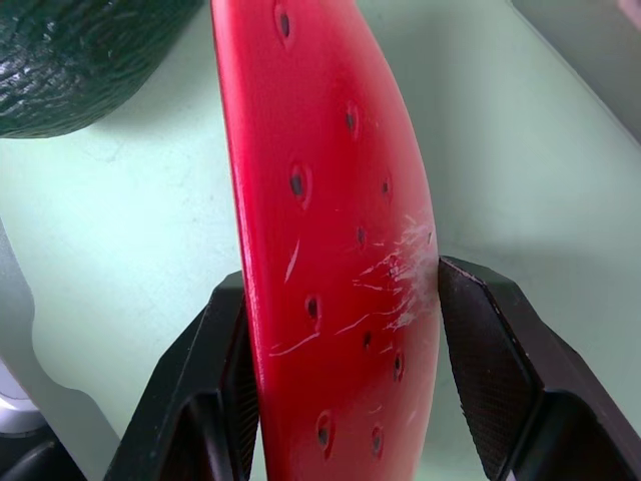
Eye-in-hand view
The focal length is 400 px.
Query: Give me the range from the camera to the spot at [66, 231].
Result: 0.151 metres
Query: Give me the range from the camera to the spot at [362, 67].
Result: 0.079 metres
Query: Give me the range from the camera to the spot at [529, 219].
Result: 0.116 metres
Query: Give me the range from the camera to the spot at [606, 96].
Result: 0.107 metres
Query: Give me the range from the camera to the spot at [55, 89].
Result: 0.095 metres
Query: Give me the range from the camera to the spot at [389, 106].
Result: 0.087 metres
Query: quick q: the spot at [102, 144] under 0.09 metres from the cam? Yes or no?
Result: no
